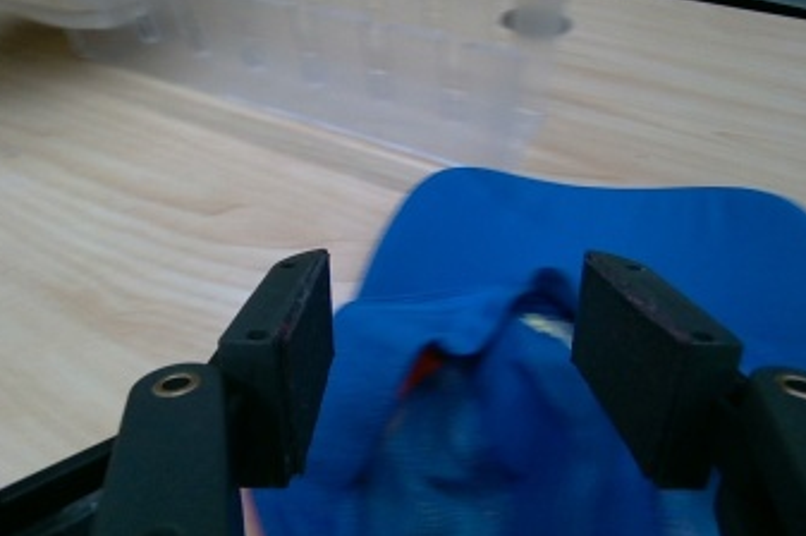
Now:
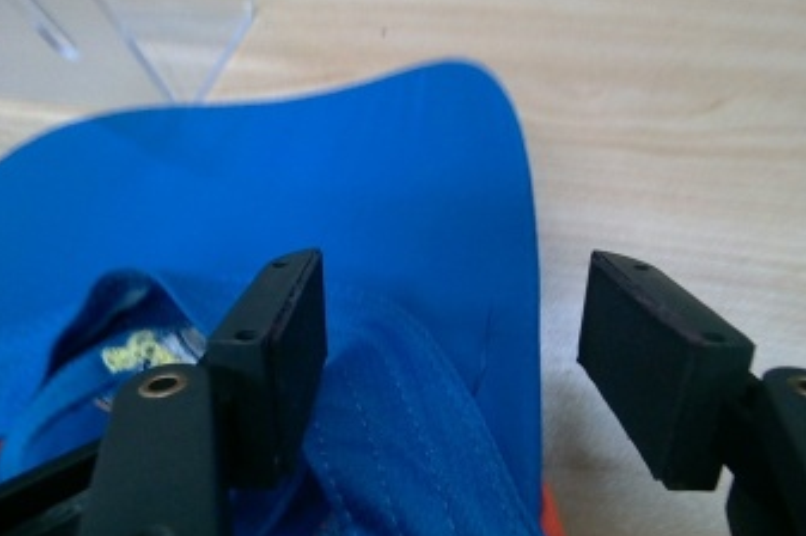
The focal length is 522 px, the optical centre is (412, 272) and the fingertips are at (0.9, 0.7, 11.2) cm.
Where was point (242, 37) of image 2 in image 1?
[534, 135]
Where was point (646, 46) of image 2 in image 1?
out of view
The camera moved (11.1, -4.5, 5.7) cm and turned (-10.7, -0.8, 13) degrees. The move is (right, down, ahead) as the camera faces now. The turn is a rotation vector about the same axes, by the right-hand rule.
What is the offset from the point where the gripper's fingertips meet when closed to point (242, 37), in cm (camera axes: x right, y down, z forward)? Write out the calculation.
In image 1: (534, 135)
Lens distortion: small
Corrected for the turn = (534, 135) rotated by (10.7, 0.8, -13) degrees = (503, -3)
Parallax in x = 503 - 242 = 261 px
Pixels from centre = 503 - 412 = 91 px
Depth = (focal length * move right - pixels from centre * move ahead) / parallax = (522 * 11.1 - 91 * 5.7) / 261 = (5794.2 - 518.7) / 261 = 5275.5 / 261 = 20.2 cm
Right of the camera = (x - centre x) * depth / focal length = (242 - 412) * 20.2 / 522 = -6.6 cm
Down from the camera = (y - centre y) * depth / focal length = (37 - 272) * 20.2 / 522 = -9.1 cm
Offset = (right, down, depth) - fingertips = (-6.6, -9.1, 20.2) - (0.9, 0.7, 11.2) = (-7.5, -9.8, 9.0) cm
Would closing now pinch that exact spot? no
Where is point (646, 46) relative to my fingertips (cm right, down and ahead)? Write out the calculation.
In image 1: out of view, so can't triangulate
Depth by eye ~ 17.2 cm
Right of the camera = (x - centre x) * depth / focal length = (646 - 412) * 17.2 / 522 = 7.7 cm
Down from the camera = (y - centre y) * depth / focal length = (46 - 272) * 17.2 / 522 = -7.4 cm
Offset = (right, down, depth) - fingertips = (7.7, -7.4, 17.2) - (0.9, 0.7, 11.2) = (6.8, -8.1, 6.0) cm
Would closing now pinch that exact spot? no
